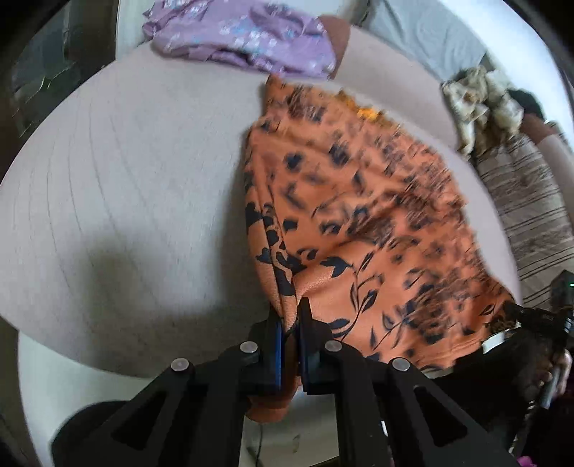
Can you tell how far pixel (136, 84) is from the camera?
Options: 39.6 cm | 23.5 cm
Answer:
23.5 cm
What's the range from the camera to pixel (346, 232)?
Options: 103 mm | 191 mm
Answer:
191 mm
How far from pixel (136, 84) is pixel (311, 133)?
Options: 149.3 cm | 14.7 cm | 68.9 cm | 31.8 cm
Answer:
31.8 cm
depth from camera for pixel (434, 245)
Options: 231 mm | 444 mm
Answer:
231 mm
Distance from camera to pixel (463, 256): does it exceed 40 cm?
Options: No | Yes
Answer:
No
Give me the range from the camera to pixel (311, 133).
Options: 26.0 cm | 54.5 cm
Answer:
26.0 cm
